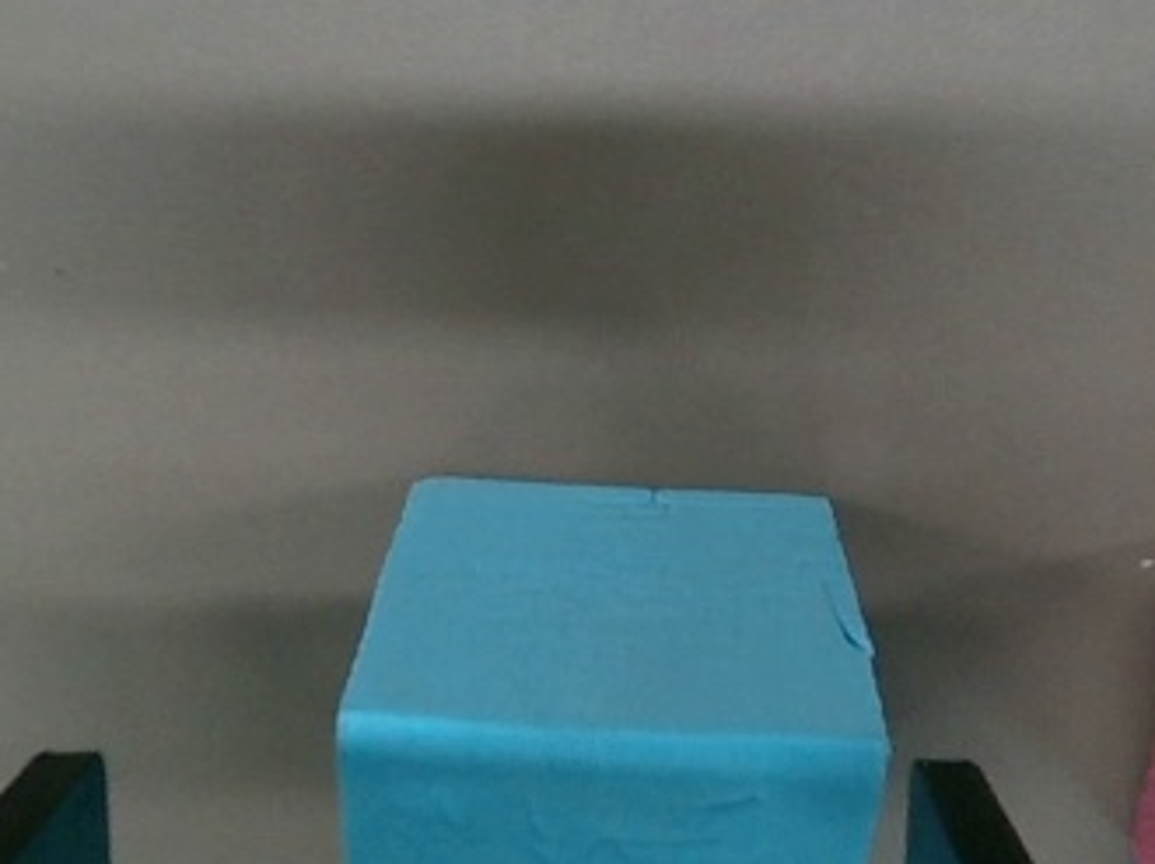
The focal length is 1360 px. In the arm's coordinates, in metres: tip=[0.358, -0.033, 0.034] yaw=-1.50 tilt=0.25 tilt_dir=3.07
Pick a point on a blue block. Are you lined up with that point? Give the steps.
Blue block: at (617, 788)
Spot straight below the gripper: (513, 790)
Error right in the image ≈ 0.013 m
Error up in the image ≈ 0.011 m
Image right, in the arm's axes = (cos(yaw), sin(yaw)) = (cos(-1.50), sin(-1.50)) = (0.071, -0.997)
Image up, in the arm's axes = (-sin(yaw), cos(yaw)) = (0.997, 0.071)
Move = error right · image right + error up · image up = 0.013 · (0.071, -0.997) + 0.011 · (0.997, 0.071) = (0.012, -0.012) m
New position = tip + move = (0.358, -0.033) + (0.012, -0.012) = (0.370, -0.045) m
Distance to move = √(0.012² + (-0.012)²) = 0.017 m
Lined up (within 0.02 m)? 0.017 < 0.02, so yes
